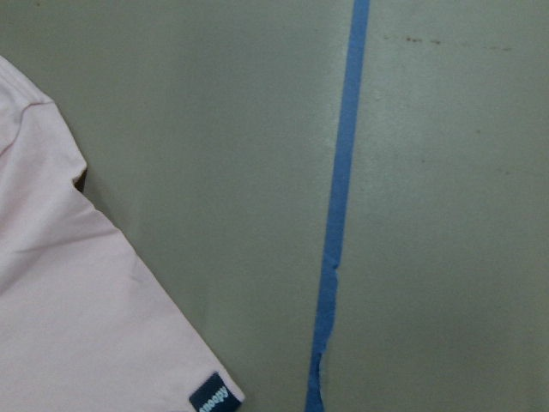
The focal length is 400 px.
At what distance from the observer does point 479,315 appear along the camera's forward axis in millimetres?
207

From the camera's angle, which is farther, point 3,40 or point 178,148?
point 3,40

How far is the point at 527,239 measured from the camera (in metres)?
0.22

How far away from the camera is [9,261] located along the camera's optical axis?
0.736 ft

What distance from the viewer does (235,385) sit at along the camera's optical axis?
7.99 inches

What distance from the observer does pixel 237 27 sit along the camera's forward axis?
25.6cm

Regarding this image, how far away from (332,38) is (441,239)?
140 mm

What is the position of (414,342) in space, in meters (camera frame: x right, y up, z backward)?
(0.072, -0.072, -0.206)

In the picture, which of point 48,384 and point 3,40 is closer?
point 48,384

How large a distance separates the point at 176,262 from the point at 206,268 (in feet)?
0.06

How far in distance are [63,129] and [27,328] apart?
117mm

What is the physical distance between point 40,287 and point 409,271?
20.3cm

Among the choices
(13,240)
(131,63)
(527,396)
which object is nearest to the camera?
(527,396)

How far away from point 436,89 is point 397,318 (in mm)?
137

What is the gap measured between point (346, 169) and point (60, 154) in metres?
0.17

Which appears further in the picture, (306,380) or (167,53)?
(167,53)

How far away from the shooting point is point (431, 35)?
0.25 meters

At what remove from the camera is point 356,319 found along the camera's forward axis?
0.21 m

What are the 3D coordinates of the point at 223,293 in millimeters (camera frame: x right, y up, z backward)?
(-28, -48, -216)

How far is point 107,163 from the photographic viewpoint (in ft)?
0.78

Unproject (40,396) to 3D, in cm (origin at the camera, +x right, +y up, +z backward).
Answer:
(-12.3, -10.0, -20.6)

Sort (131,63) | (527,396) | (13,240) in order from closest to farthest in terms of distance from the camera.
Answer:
(527,396) < (13,240) < (131,63)

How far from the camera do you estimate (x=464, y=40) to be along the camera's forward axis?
0.25 metres
